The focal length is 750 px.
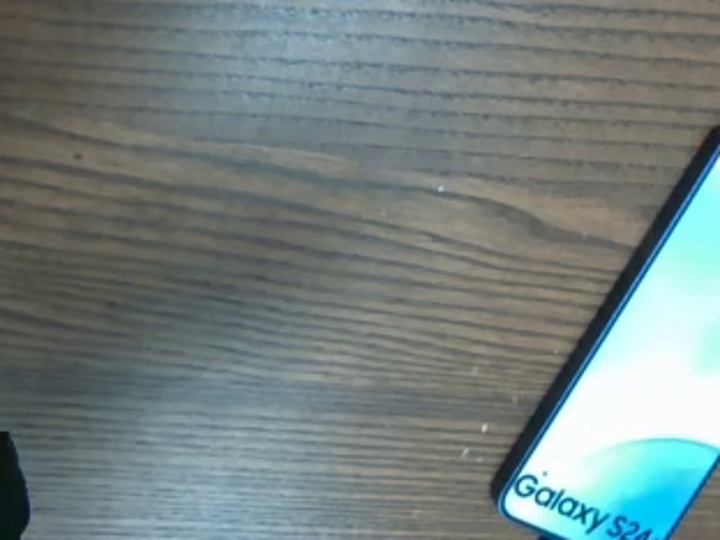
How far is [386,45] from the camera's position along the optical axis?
21.4 centimetres

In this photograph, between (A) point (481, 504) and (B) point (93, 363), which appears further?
(A) point (481, 504)

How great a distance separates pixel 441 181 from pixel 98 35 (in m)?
0.108

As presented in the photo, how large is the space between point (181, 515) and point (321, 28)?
15.8 cm

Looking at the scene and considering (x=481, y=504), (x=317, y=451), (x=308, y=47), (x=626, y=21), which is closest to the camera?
(x=308, y=47)

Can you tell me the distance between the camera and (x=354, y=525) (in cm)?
26.3

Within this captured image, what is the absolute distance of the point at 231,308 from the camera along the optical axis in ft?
0.747

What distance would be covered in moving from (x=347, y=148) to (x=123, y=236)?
0.069 m

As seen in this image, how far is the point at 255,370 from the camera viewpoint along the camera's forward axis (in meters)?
0.236

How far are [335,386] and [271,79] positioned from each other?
0.326 feet

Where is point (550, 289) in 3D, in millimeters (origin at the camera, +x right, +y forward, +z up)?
(64, 253, -6)

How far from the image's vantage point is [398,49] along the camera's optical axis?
21.6 cm

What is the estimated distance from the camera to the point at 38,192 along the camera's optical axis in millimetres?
204

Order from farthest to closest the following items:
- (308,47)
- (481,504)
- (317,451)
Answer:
1. (481,504)
2. (317,451)
3. (308,47)

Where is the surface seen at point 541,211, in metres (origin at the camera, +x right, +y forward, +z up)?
(0.059, 0.243, 0.019)

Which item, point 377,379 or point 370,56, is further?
point 377,379

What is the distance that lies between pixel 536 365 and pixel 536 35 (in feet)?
0.363

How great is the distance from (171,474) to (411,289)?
95mm

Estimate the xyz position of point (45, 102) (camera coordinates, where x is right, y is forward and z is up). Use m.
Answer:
(-0.084, 0.197, 0.045)

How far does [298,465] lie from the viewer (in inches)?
9.86

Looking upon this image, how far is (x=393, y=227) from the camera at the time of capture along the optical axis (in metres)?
0.232

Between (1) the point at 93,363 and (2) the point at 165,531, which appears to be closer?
(1) the point at 93,363

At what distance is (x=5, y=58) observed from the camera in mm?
191
